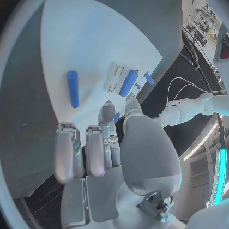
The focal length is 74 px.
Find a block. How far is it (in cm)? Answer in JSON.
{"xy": [128, 82], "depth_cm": 16.4}
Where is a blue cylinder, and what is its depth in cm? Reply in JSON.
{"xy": [72, 89], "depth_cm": 8.1}
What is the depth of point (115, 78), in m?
0.144
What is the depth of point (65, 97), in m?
0.095
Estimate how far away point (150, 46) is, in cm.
15.2
